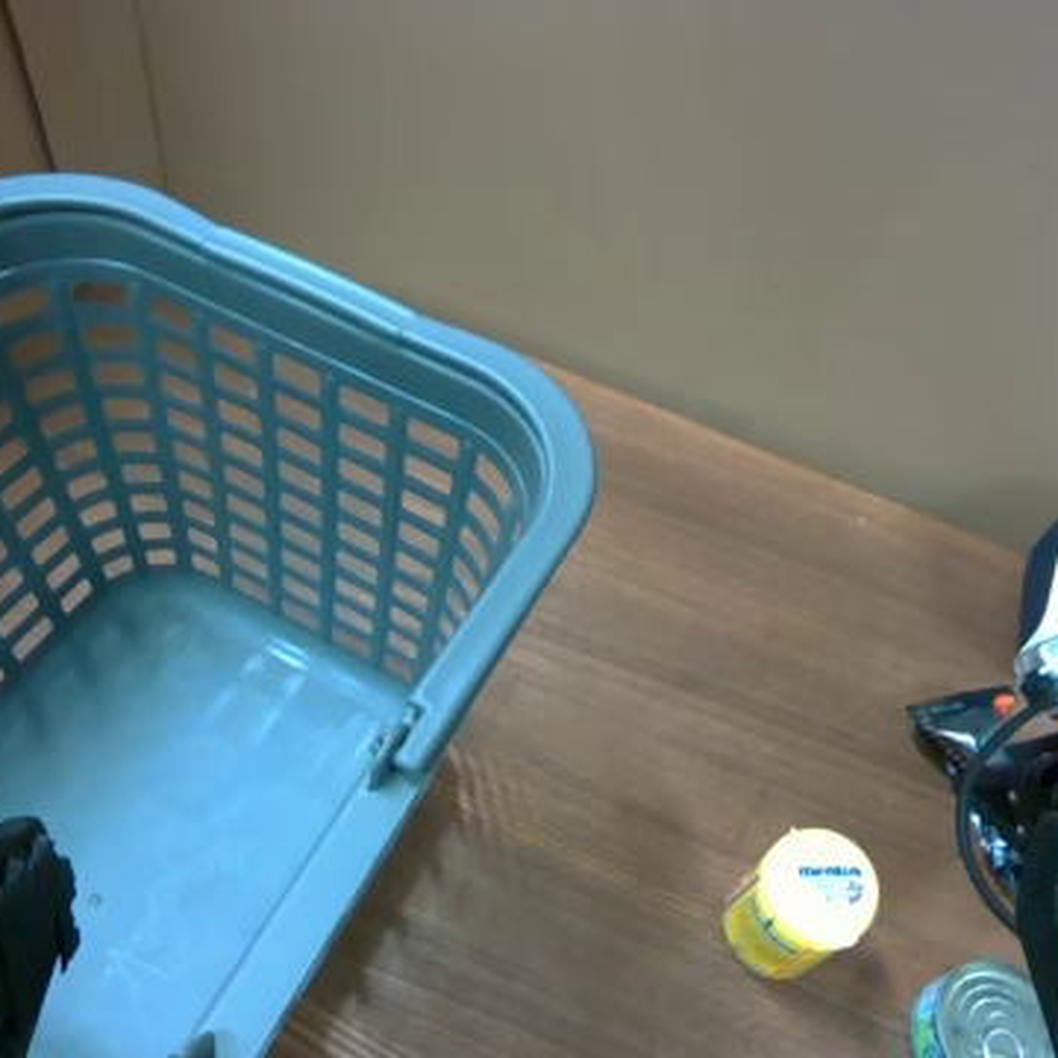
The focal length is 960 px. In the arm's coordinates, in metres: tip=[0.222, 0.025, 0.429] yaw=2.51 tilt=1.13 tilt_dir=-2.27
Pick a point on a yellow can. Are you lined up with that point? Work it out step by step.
Yellow can: pixel (800, 909)
Going straight down, the gripper lands: below the picture
Offset right in the picture ≈ 0.177 m
Offset up in the picture ≈ 0.110 m
Picture right, in the arm's axes = (cos(yaw), sin(yaw)) = (cos(2.51), sin(2.51)) = (-0.807, 0.590)
Picture up, in the arm's axes = (-sin(yaw), cos(yaw)) = (-0.590, -0.807)
Move = offset right × picture right + offset up × picture up = 0.177 × (-0.807, 0.590) + 0.110 × (-0.590, -0.807) = (-0.208, 0.016) m
Target = tip + move = (0.222, 0.025) + (-0.208, 0.016) = (0.014, 0.041) m
Length of the move = √((-0.208)² + 0.016²) = 0.209 m
Lined up (within 0.02 m)? 0.209 ≥ 0.02, so no
